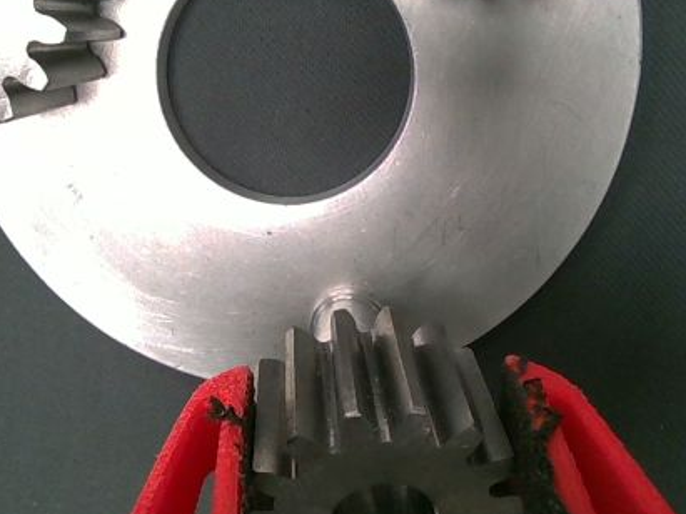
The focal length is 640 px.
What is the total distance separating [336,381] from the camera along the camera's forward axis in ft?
0.292

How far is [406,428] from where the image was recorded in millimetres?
83

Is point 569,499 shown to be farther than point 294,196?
No

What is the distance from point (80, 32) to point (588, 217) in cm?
10.3

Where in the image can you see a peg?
[346, 312]

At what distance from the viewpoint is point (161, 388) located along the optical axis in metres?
0.152

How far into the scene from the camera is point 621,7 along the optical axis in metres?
0.119

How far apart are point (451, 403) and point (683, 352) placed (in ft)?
0.294

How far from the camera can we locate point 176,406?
0.154 metres

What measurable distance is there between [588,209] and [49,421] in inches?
5.27

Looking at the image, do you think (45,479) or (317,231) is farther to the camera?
(45,479)

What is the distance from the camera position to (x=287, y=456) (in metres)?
0.085

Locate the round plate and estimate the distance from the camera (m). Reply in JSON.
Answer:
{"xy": [496, 237], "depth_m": 0.134}

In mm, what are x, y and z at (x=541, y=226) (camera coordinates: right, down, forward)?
(41, -7, 133)

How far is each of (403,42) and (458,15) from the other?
12 mm

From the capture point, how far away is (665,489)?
0.541ft

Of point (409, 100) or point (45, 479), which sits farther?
point (45, 479)

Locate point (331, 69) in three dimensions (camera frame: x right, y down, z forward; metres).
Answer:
(-0.002, -0.038, 0.128)

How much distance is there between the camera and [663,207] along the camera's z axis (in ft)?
0.455

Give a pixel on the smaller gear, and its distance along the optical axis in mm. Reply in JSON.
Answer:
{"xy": [381, 476], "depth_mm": 86}
